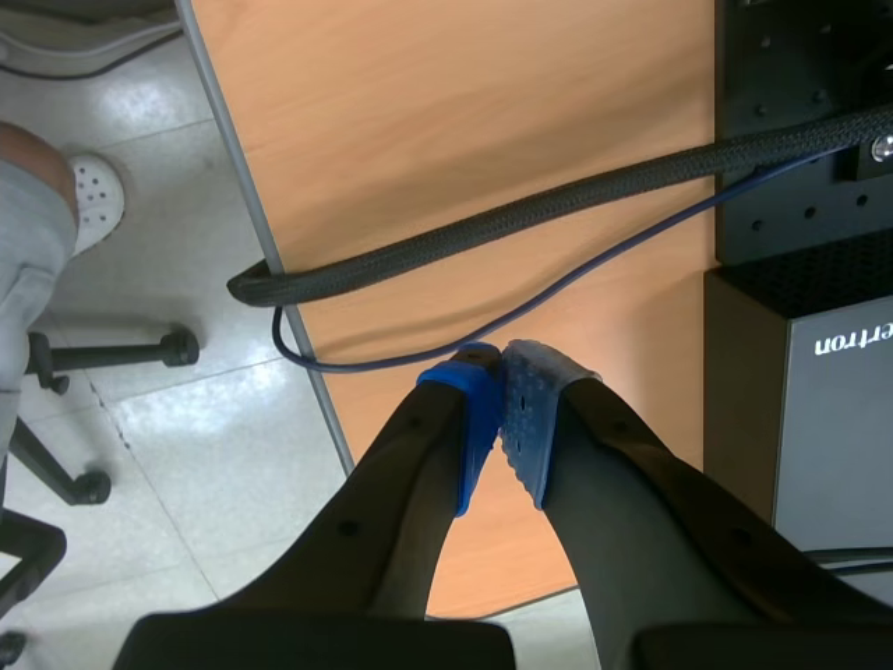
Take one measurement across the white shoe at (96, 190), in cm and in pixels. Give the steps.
True span ≈ 13.1 cm
Edges: (95, 156), (99, 241)
Span in the image = √((99 - 95)² + (241 - 156)²) = 85 px
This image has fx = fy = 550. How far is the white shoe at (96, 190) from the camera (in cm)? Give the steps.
Depth = focal length × true span / span in the image = 550 × 13.1 / 85 = 84.8 cm
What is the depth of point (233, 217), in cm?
91.7
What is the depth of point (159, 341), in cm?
98.8
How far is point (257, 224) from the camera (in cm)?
27.6
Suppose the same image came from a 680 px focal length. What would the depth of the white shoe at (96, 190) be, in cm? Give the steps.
Depth = focal length × true span / span in the image = 680 × 13.1 / 85 = 104.8 cm
